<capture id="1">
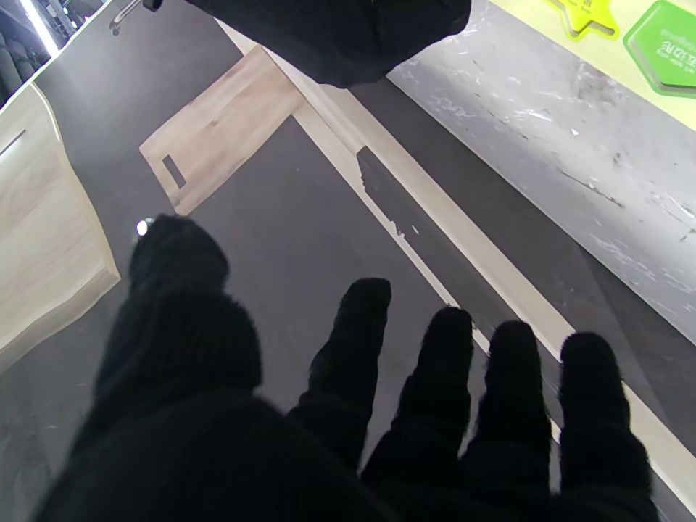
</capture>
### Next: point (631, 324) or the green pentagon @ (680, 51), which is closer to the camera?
The green pentagon @ (680, 51).

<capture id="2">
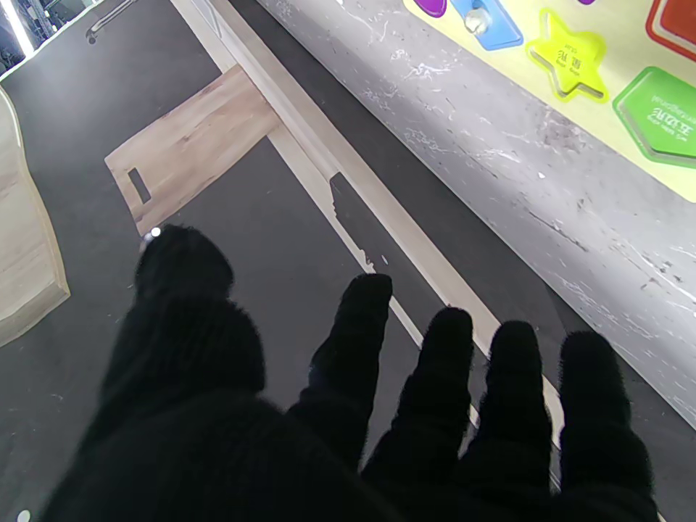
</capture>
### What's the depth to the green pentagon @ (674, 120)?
About 15.3 centimetres.

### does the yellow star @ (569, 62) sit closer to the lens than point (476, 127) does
Yes.

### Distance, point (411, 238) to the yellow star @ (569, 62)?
About 36.9 centimetres.

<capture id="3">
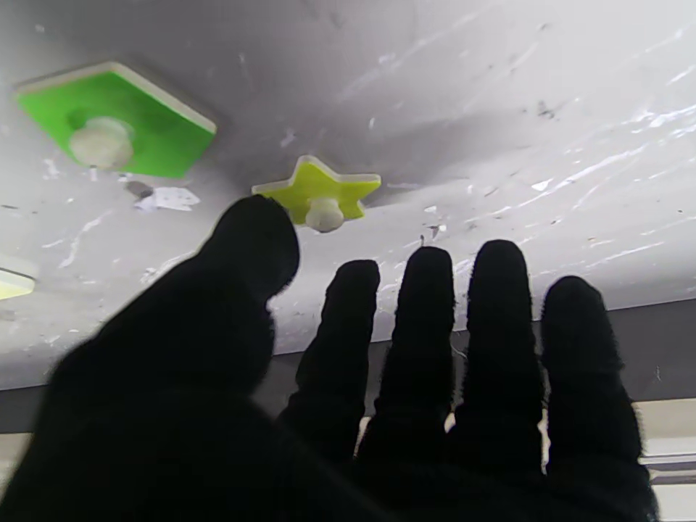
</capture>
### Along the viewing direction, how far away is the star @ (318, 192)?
About 13.9 centimetres.

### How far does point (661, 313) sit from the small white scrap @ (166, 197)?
About 43.9 centimetres.

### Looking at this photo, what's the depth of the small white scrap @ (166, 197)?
About 14.5 centimetres.

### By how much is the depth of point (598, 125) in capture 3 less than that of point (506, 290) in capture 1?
36.3 centimetres.

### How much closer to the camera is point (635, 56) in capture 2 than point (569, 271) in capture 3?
11.2 centimetres.

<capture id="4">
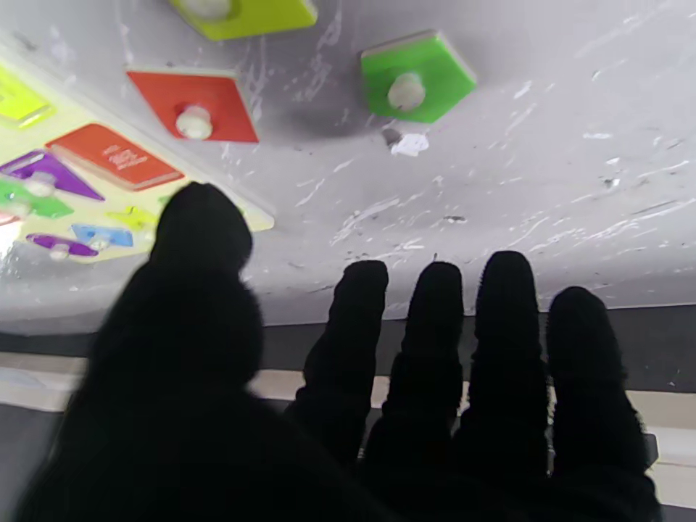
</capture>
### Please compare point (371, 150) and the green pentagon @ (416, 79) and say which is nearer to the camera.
The green pentagon @ (416, 79).

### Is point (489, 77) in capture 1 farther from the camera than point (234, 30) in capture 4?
Yes.

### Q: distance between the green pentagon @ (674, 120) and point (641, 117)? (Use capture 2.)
About 1.4 centimetres.

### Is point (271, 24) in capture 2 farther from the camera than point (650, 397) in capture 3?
Yes.

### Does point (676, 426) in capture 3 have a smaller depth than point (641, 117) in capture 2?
No.

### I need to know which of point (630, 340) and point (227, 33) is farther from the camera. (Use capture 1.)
Point (227, 33).

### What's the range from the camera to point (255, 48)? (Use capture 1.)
About 74.3 centimetres.

